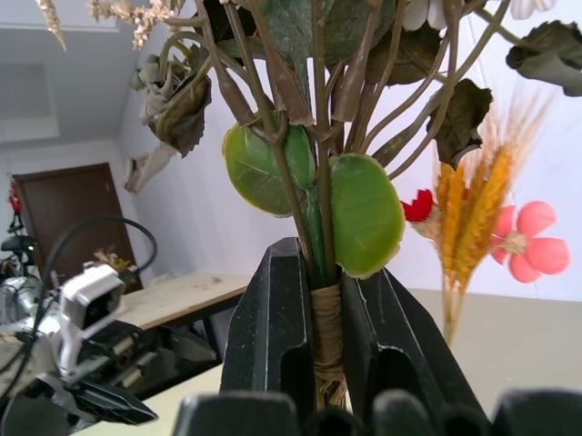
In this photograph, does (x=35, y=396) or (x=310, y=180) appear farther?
(x=35, y=396)

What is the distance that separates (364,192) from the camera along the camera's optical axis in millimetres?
72

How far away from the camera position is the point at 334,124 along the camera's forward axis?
78 millimetres

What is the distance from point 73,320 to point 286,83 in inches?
12.15

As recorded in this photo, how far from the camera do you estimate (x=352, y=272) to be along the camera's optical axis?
7.4cm

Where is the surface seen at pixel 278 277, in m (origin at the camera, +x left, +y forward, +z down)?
(0.001, 0.073, 0.012)

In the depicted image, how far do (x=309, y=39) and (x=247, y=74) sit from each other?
0.018m

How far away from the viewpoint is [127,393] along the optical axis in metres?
0.300

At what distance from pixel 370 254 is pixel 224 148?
0.140 ft

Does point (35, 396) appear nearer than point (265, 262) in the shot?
No

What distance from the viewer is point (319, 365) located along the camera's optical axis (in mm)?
79

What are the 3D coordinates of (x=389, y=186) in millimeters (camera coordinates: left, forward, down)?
(-21, 72, -6)

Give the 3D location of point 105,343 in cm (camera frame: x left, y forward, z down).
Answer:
(16.0, 31.4, 11.2)

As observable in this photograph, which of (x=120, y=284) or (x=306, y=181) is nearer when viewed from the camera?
(x=306, y=181)

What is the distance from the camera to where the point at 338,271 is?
7.9 centimetres

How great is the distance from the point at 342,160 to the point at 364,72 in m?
0.019

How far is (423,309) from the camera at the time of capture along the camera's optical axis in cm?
6.9

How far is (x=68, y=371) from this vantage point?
0.303 meters

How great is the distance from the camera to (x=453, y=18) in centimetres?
8.4

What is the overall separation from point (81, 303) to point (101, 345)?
0.147ft
